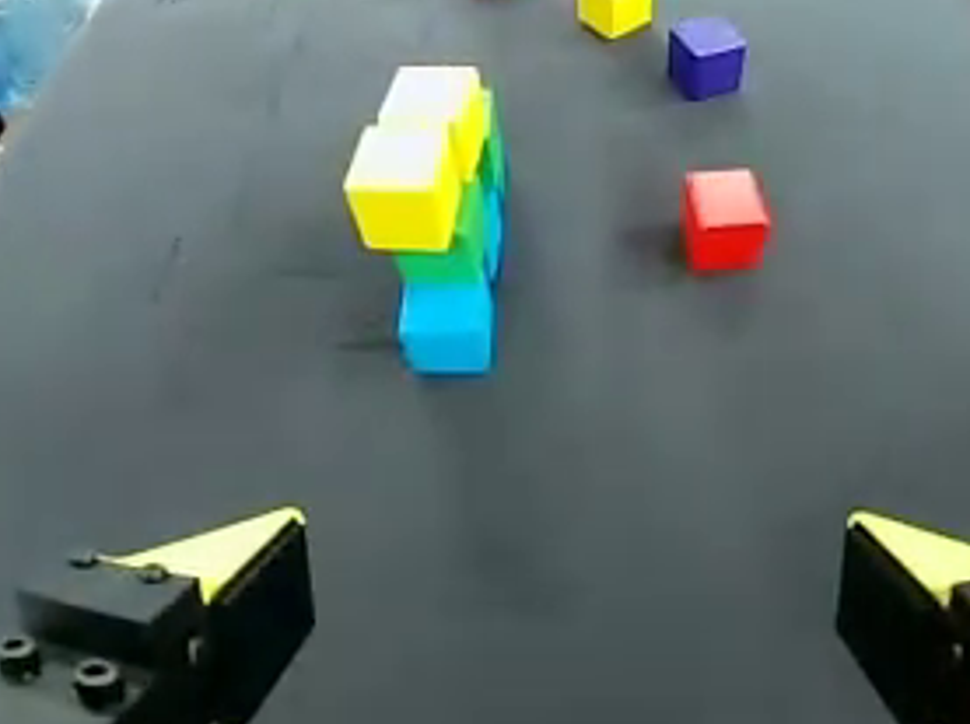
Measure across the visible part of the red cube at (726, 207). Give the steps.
Physical size ≈ 4.3 cm
Endpoints: (726, 169), (726, 271)
Size in pixels = 271 − 169 = 102 px
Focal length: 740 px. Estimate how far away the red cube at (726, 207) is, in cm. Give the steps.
Depth = focal length × physical size / size in pixels = 740 × 4.3 / 102 = 31.2 cm
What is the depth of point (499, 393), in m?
0.280
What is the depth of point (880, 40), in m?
0.415
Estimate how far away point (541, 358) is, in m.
0.290
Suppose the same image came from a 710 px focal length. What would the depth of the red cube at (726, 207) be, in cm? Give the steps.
Depth = focal length × physical size / size in pixels = 710 × 4.3 / 102 = 29.9 cm
